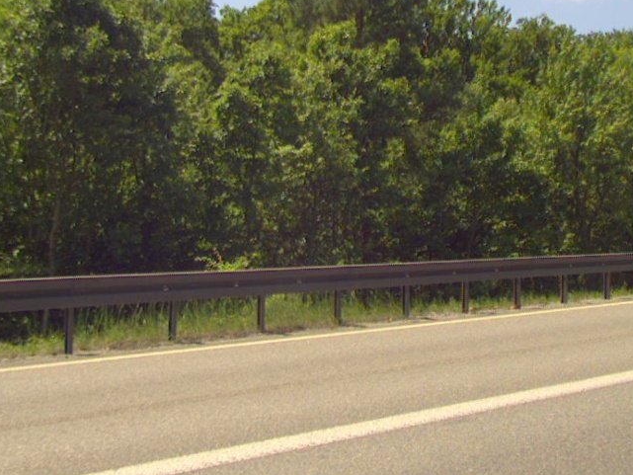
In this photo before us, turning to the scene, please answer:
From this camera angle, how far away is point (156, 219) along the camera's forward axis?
22.5 metres

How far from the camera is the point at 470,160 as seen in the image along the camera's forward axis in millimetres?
26741

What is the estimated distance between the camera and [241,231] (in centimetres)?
2152

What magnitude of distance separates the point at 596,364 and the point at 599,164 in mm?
18852

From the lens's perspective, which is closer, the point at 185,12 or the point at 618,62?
the point at 618,62

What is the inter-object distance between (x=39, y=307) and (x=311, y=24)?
1846 cm

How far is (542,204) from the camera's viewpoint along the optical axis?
28.5 metres

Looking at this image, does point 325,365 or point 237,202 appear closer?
point 325,365

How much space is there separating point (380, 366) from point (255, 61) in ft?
43.8

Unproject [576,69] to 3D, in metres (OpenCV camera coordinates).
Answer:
(7.38, -4.62, 28.16)

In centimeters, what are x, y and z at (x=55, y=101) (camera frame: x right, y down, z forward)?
(-458, -230, 1698)

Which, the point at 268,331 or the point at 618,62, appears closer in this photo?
the point at 268,331

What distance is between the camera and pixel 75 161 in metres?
21.0

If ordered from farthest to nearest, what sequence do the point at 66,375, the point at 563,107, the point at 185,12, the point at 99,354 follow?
the point at 185,12 → the point at 563,107 → the point at 99,354 → the point at 66,375

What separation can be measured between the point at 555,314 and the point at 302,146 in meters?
8.26

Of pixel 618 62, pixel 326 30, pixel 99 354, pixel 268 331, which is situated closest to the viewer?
pixel 99 354

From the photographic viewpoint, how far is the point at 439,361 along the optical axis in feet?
31.6

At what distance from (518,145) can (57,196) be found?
14092mm

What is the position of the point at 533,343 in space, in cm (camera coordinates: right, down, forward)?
(240, 113, 1101)

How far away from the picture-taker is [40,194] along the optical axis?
19323mm

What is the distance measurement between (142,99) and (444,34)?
1544 inches

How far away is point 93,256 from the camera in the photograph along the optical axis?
2387cm

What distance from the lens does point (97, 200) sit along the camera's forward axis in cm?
1929
